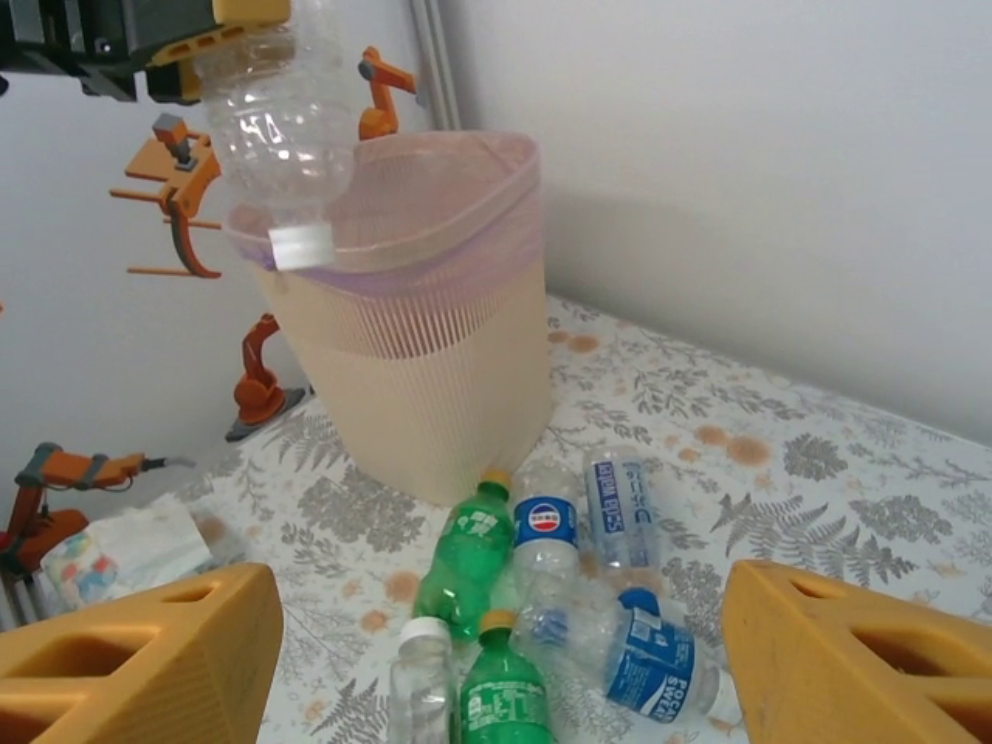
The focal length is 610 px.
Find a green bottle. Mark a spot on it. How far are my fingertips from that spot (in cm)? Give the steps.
Where the fingertips would meet: at (501, 593), depth ≈ 9.4 cm
Green bottle: at (504, 698), depth ≈ 40.1 cm
Ahead = object depth − fingertip depth = 40.1 − 9.4 = 30.7 cm
Right of the fingertips ≈ 0.4 cm
Down from the fingertips ≈ 18.2 cm
Total distance = √(ahead² + right² + down²) = √(30.7² + 0.4² + 18.2²) = 35.7 cm
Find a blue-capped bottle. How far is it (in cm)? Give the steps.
Pixel: (546, 489)
Opposite edges: (515, 528), (577, 528)
Span in the image = 577 − 515 = 62 px
True span ≈ 5.3 cm
Depth = focal length × true span / span in the image = 610 × 5.3 / 62 = 52.1 cm
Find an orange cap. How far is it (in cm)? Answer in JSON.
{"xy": [498, 619], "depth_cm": 46.5}
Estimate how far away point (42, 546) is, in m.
0.707
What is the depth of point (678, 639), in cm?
41.3
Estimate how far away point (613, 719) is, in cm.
43.6
